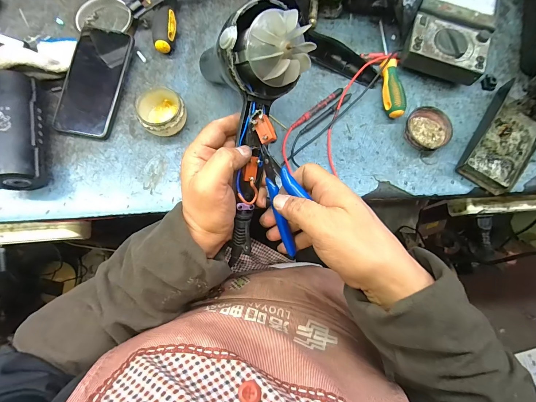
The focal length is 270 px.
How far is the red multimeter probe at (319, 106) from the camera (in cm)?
39.7
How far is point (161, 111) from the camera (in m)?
0.356
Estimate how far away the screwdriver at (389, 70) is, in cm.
40.3
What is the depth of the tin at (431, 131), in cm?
38.6
